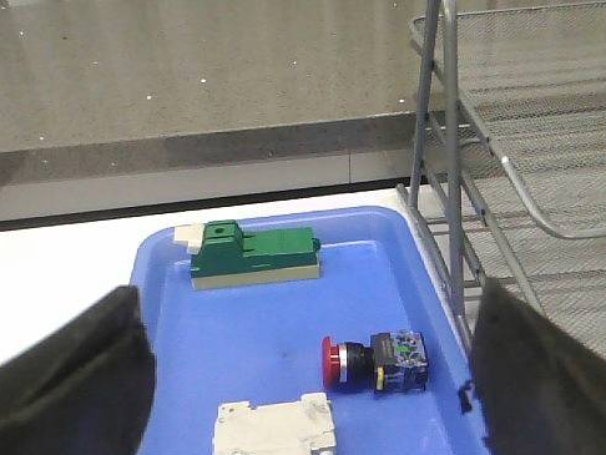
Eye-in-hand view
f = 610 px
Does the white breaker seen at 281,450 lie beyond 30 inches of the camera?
no

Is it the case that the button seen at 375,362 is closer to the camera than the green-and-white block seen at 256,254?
yes

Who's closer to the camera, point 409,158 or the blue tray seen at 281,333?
the blue tray seen at 281,333

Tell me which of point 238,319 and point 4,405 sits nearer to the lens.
point 4,405

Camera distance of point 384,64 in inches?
around 30.1 inches

